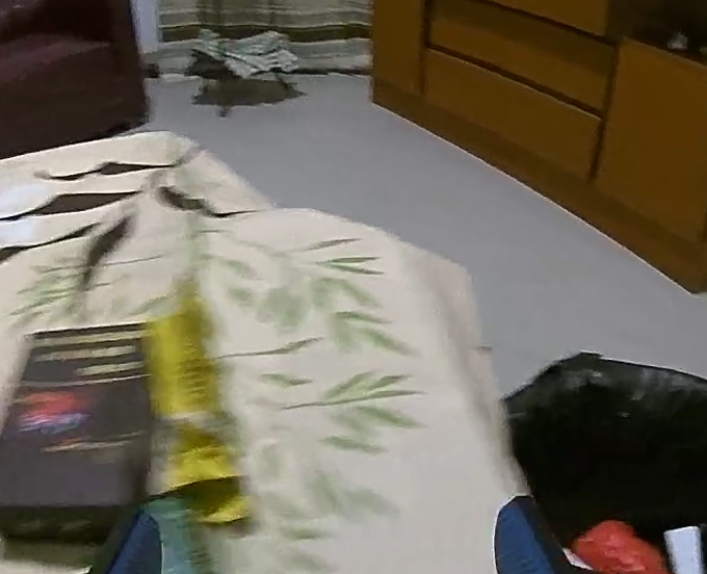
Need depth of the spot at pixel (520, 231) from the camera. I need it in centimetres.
150.9 centimetres or so.
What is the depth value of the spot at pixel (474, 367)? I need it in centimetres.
27.9 centimetres.
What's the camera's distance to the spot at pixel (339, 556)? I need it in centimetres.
Around 17.7 centimetres.
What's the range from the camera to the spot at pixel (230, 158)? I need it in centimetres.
Depth: 184.9 centimetres.
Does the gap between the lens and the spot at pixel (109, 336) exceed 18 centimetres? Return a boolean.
True
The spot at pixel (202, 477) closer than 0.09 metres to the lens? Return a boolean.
False
